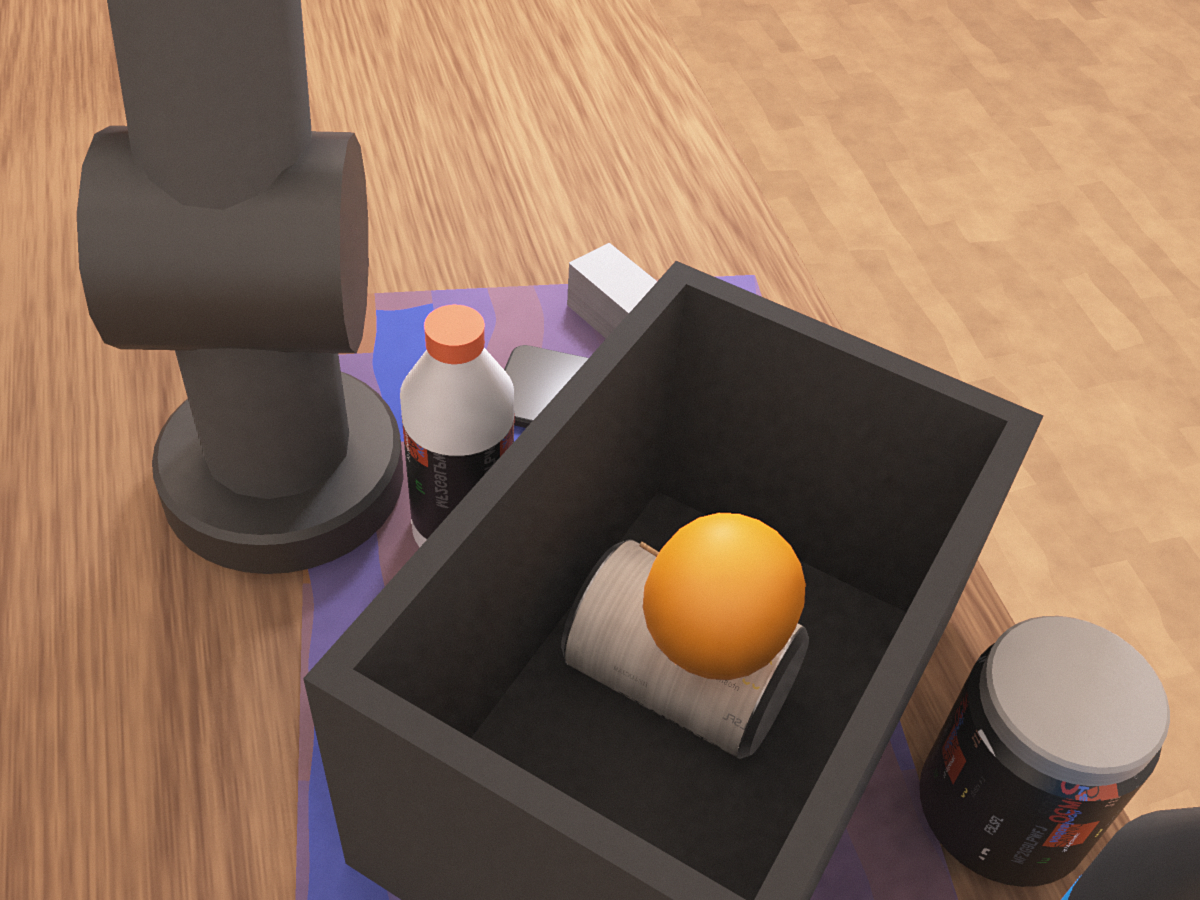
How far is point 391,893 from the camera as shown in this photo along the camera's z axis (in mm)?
607

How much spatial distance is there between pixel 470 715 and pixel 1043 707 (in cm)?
27.5

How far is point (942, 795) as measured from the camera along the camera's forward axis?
61.8cm

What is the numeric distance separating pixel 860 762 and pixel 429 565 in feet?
0.620

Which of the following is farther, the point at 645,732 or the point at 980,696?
the point at 645,732

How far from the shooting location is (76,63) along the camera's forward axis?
1.060 m

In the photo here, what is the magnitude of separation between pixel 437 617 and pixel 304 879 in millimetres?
164

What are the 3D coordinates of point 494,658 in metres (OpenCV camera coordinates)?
(-0.053, 0.105, 0.638)

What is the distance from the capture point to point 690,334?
0.675 m

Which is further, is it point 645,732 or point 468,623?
point 645,732

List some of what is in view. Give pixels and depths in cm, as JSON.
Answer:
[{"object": "jar", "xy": [1043, 750], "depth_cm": 54.4}]

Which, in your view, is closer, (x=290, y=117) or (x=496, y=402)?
(x=290, y=117)

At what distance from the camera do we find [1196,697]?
163.7 cm

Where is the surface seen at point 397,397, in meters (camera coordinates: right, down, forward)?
(-0.131, -0.034, 0.823)

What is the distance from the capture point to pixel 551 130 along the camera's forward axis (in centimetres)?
103.3

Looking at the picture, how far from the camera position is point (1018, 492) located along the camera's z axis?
6.081 ft

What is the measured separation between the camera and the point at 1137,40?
272.8 cm

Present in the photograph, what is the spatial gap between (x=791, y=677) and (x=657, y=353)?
181mm
